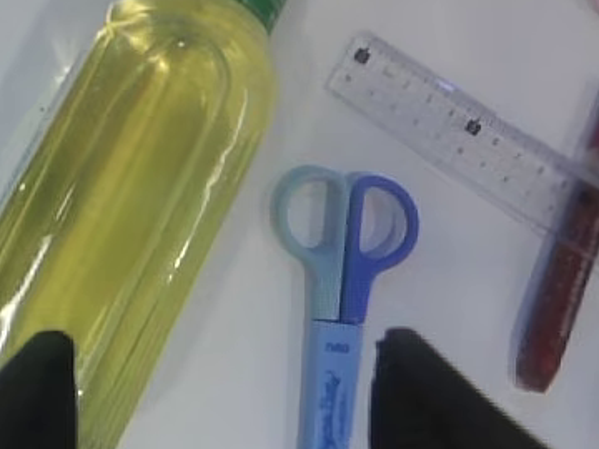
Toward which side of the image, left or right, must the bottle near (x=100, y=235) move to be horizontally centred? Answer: right
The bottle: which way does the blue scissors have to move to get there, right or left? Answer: left
